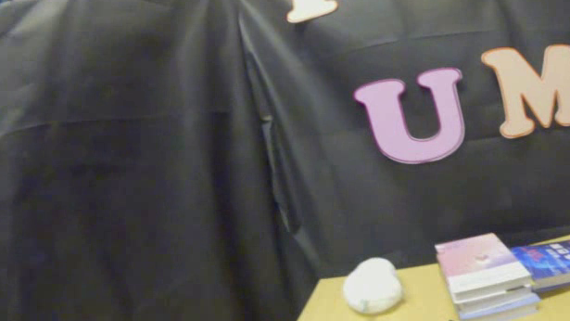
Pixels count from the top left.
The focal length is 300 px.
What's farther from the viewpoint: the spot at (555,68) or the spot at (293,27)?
the spot at (293,27)
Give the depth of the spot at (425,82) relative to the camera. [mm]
858 millimetres
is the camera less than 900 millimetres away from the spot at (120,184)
yes
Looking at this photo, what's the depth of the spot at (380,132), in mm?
930 millimetres
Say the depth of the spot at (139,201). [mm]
625 millimetres
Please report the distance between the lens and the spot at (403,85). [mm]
891 millimetres
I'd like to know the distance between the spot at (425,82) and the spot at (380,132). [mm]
238 millimetres
